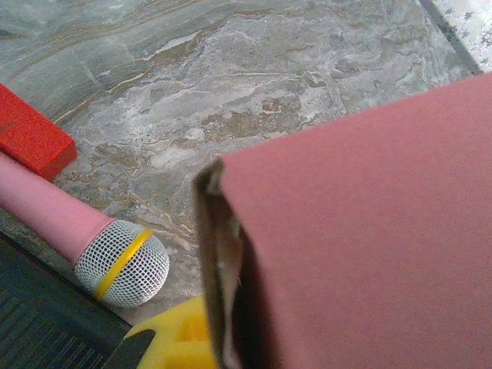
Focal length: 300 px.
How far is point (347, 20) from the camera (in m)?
0.41
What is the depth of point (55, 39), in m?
0.24
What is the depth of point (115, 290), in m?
0.17
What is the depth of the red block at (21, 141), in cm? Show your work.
True span ≈ 3.2 cm
Opposite edges: (10, 156), (41, 115)
Apparent span = √((41 - 10)² + (156 - 115)²) = 51 px
Depth = focal length · true span / apparent span = 300 · 3.2 / 51 = 18.8 cm
